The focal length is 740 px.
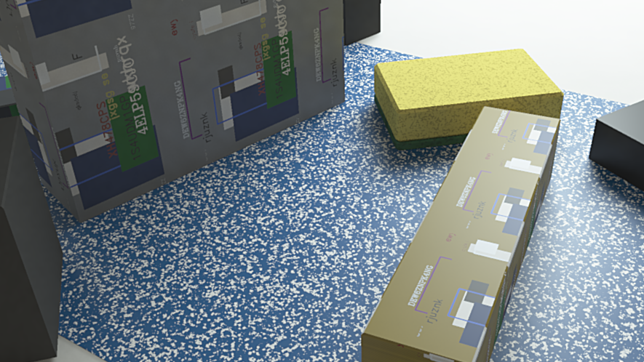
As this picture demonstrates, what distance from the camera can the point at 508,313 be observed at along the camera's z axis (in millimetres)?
342

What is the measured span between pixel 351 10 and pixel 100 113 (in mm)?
252

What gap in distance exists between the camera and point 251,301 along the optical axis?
35.5 cm

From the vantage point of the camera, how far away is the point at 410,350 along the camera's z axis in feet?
0.904

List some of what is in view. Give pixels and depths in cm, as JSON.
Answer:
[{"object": "sponge", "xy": [458, 94], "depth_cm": 45.6}]

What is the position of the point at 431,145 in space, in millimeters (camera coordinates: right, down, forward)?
(68, -22, 460)

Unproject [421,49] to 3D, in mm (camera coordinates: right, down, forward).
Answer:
(78, -103, 579)

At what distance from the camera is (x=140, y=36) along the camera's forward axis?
0.386 metres

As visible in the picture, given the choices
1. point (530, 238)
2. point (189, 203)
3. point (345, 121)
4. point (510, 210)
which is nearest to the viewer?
point (510, 210)

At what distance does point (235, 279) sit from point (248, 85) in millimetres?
134

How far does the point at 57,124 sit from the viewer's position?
376 mm

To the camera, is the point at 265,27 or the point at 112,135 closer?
the point at 112,135

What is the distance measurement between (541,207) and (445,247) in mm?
110

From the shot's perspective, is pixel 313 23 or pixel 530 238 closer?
pixel 530 238

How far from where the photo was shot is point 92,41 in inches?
14.54

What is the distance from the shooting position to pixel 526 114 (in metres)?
0.412

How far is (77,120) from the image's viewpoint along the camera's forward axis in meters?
0.382

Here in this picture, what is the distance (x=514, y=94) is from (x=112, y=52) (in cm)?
23.9
